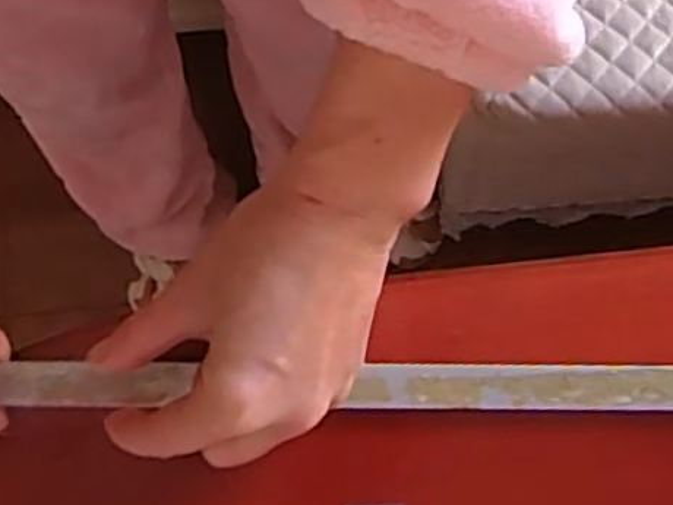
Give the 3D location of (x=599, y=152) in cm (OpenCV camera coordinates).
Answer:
(22.6, -8.5, 76.0)

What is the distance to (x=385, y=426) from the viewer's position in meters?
0.361

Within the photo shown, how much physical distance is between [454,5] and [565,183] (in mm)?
652

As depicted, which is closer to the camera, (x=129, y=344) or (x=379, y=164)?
(x=379, y=164)

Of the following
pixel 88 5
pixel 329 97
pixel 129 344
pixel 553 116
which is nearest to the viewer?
pixel 329 97

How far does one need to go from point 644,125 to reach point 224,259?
0.493 m

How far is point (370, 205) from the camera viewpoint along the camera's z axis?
11.96 inches

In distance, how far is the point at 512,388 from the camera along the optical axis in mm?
354

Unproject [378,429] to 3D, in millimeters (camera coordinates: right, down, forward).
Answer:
(17, 70, 361)

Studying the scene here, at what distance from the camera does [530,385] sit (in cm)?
35.5

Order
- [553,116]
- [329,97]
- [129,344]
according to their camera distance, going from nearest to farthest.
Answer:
[329,97], [129,344], [553,116]

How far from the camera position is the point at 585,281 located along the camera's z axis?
14.64 inches

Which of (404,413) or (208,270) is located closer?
(208,270)

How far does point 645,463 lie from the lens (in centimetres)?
34.9

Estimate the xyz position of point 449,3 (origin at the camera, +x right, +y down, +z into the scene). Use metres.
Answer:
(0.031, -0.068, 0.244)

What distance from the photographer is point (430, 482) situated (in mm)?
358

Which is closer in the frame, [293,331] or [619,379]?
[293,331]

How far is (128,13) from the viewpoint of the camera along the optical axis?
2.184 ft

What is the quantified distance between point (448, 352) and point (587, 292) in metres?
0.064

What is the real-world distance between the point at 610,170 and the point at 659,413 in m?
0.523

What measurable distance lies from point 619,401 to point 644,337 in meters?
0.029

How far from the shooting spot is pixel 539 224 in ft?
3.428

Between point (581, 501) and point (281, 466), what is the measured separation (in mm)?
119
